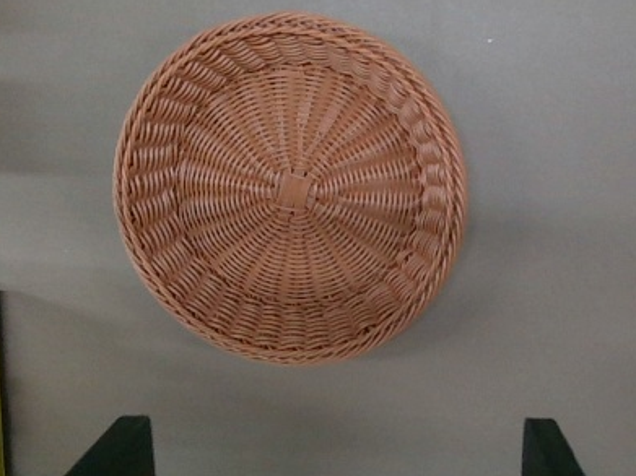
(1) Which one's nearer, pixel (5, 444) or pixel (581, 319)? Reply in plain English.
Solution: Pixel (581, 319), by the look of it.
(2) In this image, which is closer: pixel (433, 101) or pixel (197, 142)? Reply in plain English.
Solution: Pixel (433, 101), it seems.
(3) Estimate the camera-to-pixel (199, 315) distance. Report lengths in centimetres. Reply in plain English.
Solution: Maybe 57 centimetres.
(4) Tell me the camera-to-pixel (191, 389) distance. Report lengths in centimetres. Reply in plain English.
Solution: It's roughly 64 centimetres from the lens.
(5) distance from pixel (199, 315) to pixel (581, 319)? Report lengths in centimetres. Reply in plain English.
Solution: Roughly 35 centimetres.
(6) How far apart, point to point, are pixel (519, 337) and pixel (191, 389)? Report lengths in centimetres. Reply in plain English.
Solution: About 32 centimetres.
